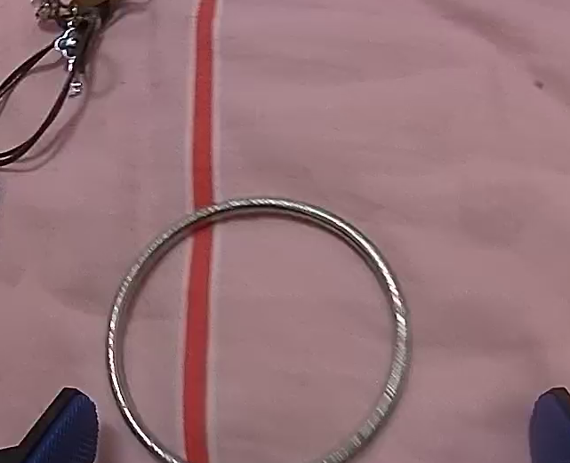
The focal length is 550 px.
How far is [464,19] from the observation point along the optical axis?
153mm

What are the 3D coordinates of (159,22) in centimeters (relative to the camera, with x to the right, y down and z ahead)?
(-4.1, -6.9, 16.7)

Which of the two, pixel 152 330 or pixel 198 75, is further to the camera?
pixel 198 75

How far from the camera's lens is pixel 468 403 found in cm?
11.2

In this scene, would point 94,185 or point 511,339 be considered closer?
point 511,339

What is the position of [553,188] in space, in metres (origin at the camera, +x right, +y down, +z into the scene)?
(0.069, -0.012, 0.129)

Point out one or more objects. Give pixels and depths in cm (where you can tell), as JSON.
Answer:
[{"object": "bed", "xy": [534, 24], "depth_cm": 15.0}, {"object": "large silver bangle", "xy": [258, 344]}]

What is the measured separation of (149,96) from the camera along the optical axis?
155 mm

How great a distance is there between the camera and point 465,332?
4.66 inches

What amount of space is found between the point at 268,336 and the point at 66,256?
60 millimetres

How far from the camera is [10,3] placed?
7.38 inches

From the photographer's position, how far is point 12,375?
0.128 m

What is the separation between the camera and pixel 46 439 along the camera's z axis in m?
0.092

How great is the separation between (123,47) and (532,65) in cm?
12.7

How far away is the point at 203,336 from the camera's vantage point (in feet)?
0.414

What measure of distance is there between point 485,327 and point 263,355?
0.051m

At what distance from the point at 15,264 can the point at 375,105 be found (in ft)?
0.357

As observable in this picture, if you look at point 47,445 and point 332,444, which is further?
point 332,444
